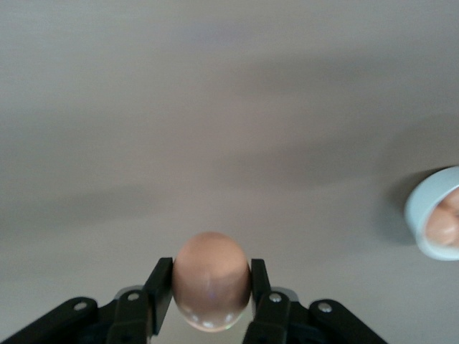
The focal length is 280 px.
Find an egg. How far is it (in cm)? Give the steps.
Pixel: (442, 227)
Endpoints: (442, 207), (442, 244)
Apparent size = 244 - 207 = 37 px
Physical size ≈ 4.3 cm
Distance = focal length · physical size / apparent size = 280 · 4.3 / 37 = 32.5 cm
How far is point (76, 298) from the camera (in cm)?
11.2
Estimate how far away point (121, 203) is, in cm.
32.9
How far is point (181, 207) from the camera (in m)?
0.337
